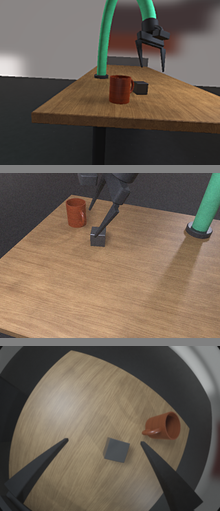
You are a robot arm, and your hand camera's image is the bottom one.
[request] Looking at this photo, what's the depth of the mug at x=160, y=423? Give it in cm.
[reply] The camera is 16.9 cm from the mug at x=160, y=423.
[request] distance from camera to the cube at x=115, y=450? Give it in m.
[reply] Close to 0.171 m.
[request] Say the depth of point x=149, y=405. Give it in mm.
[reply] I'd say 244 mm.
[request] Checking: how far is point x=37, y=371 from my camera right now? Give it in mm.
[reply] Point x=37, y=371 sits about 893 mm away.
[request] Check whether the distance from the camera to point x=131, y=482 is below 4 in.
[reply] no
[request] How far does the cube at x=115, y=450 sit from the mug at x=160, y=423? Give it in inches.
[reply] Somewhere around 4.6 in.
